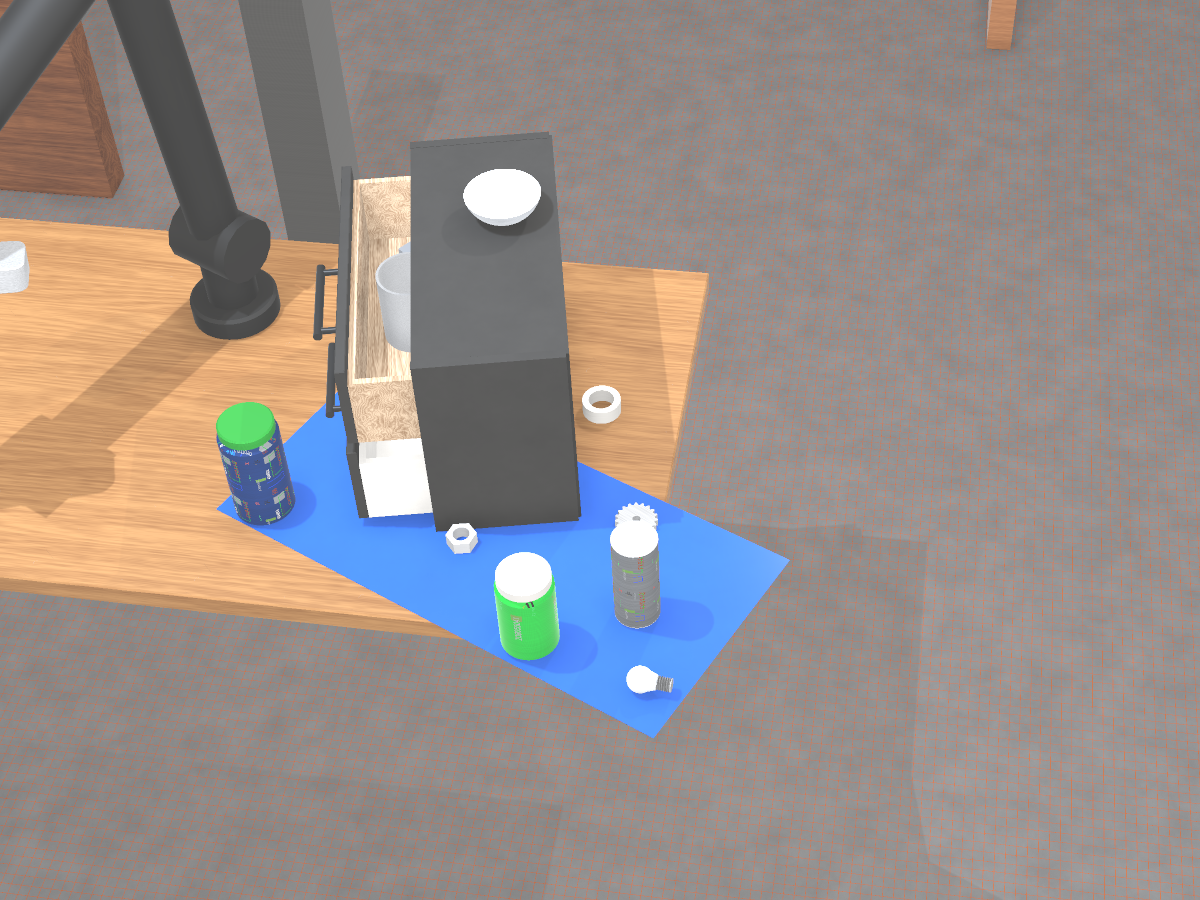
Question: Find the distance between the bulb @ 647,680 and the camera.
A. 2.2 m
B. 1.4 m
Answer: A

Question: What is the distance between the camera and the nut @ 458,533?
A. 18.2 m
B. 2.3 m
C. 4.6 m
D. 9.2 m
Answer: B

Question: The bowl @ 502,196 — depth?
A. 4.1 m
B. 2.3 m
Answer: B

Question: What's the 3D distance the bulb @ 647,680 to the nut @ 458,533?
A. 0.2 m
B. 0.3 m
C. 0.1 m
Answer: B

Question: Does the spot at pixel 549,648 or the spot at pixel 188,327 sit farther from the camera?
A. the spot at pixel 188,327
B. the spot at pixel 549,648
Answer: A

